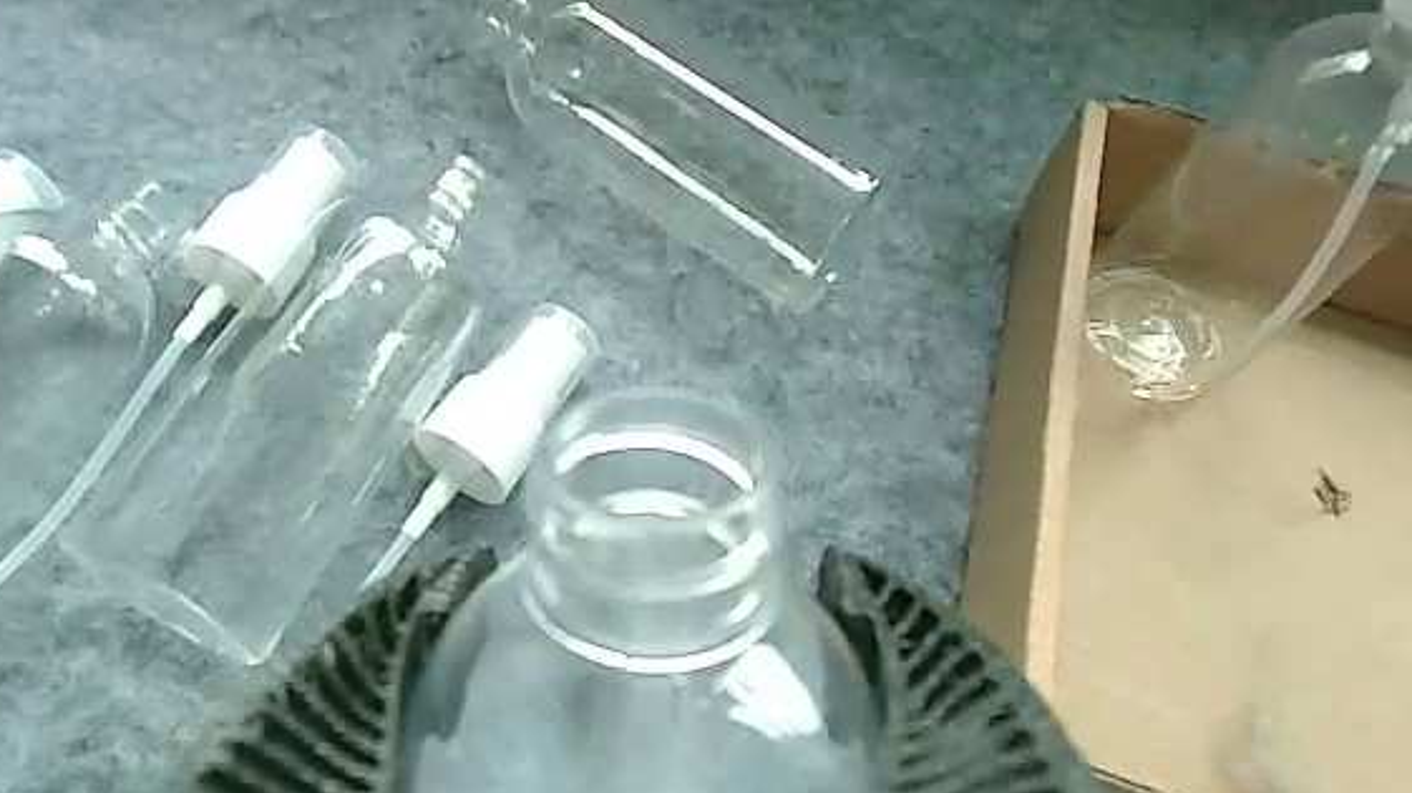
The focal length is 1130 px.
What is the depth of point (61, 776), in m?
0.204
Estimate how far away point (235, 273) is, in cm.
24.5
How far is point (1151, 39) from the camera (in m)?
0.337
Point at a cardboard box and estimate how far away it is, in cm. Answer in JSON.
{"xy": [1214, 625], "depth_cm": 24.5}
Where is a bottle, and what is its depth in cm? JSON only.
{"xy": [753, 195], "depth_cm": 29.0}
